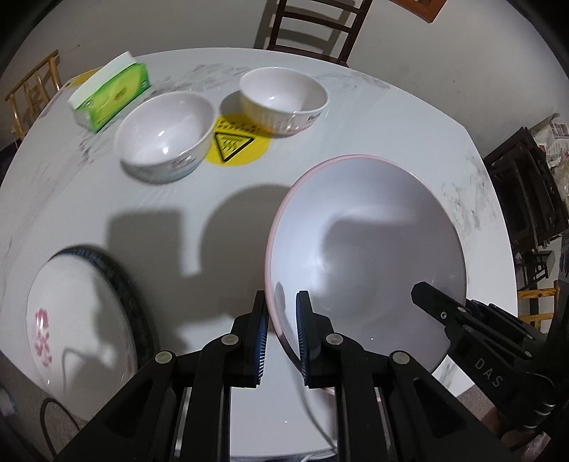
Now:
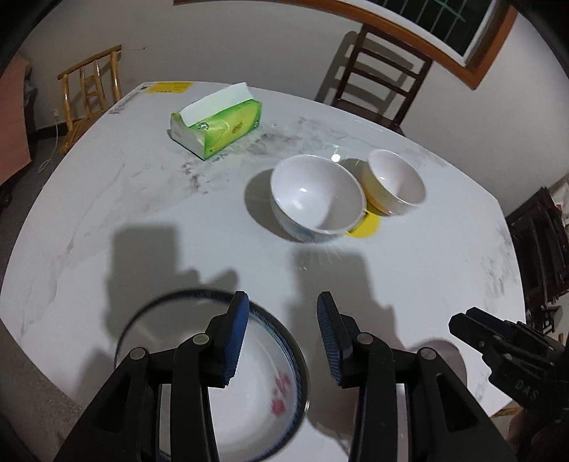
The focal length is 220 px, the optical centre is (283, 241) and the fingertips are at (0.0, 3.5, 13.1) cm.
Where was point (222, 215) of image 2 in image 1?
[99, 178]
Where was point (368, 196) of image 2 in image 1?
[249, 119]
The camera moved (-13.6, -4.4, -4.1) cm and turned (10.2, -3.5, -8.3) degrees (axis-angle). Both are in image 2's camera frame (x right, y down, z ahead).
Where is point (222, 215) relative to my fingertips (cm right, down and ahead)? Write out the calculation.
Same point in image 1: (99, 178)
Lens distortion: too large to triangulate
Estimated depth ≈ 27.2 cm
Right of the camera ≈ -7.8 cm
Down from the camera ≈ -3.3 cm
Offset = (right, down, depth) - fingertips = (-7.8, -3.3, 27.2) - (0.0, 3.5, 13.1) = (-7.8, -6.8, 14.1) cm
Between the fingers? no
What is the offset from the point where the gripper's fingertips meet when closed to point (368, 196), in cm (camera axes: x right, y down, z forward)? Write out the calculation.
Same point in image 1: (249, 119)
Lens distortion: too large to triangulate
Estimated depth ≈ 30.8 cm
Right of the camera ≈ 12.8 cm
Down from the camera ≈ -6.7 cm
Offset = (right, down, depth) - fingertips = (12.8, -6.7, 30.8) - (0.0, 3.5, 13.1) = (12.8, -10.2, 17.7) cm
Between the fingers? no
